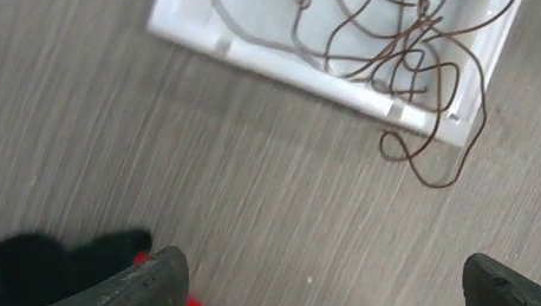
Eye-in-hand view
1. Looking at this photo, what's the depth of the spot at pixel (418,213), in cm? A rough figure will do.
33 centimetres
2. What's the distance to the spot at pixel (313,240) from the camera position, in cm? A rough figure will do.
34 centimetres
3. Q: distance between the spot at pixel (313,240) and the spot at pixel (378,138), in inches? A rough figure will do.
3 inches
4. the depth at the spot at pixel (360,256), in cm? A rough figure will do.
34 centimetres
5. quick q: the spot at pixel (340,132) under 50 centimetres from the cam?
yes
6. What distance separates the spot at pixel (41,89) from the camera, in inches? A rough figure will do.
13 inches
